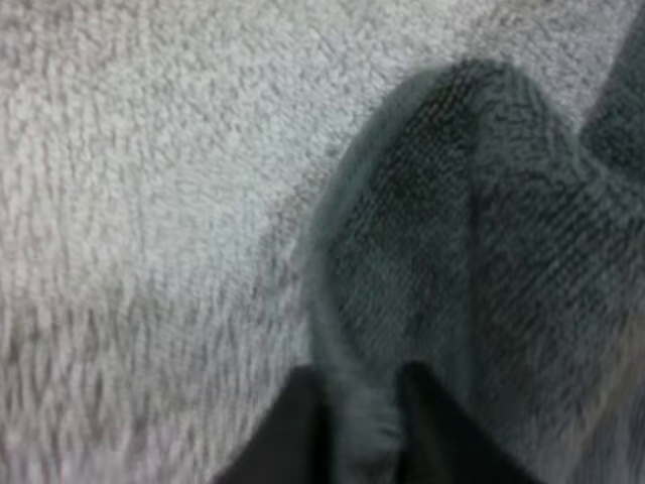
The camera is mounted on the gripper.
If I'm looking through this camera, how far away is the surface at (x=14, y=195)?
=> 9.8 cm
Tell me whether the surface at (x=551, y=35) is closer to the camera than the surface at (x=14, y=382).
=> no
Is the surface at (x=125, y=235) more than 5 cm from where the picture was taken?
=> yes
